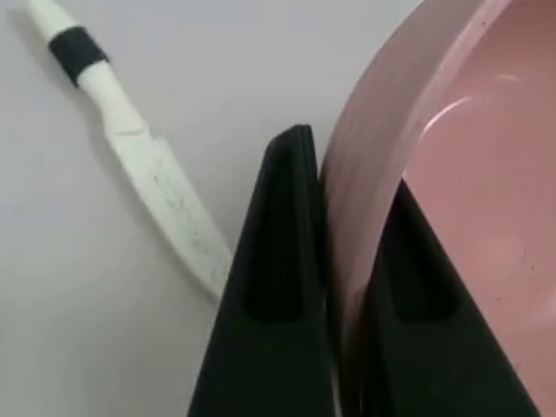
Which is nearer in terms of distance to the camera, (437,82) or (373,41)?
(437,82)

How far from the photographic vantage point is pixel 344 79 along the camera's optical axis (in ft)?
1.28

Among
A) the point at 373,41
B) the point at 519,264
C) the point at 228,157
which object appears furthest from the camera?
the point at 373,41

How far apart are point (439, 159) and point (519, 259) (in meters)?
0.04

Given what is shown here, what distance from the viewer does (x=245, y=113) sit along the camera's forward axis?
347mm

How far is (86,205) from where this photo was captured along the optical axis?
28.7 centimetres

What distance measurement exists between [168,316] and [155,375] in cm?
2.7

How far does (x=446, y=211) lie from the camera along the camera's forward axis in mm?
153

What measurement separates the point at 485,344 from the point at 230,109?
0.29 metres

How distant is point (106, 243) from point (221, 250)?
5.6 cm

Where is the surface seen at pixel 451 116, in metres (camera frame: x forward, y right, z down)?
(0.148, 0.044, -0.024)

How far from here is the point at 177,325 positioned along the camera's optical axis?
276 millimetres

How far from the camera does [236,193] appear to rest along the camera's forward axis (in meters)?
0.32

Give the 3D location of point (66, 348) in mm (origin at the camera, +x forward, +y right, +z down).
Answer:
(255, -91, 60)

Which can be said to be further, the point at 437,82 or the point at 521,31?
the point at 521,31

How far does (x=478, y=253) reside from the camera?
6.18 inches

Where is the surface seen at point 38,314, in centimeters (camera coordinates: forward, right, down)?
(25.7, -10.5, 4.6)

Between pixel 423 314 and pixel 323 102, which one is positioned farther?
pixel 323 102

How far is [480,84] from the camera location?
0.480 feet

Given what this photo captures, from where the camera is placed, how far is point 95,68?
12.11 inches

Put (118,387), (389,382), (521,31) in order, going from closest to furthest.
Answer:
(389,382) < (521,31) < (118,387)

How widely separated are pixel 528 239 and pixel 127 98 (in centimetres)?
22.4
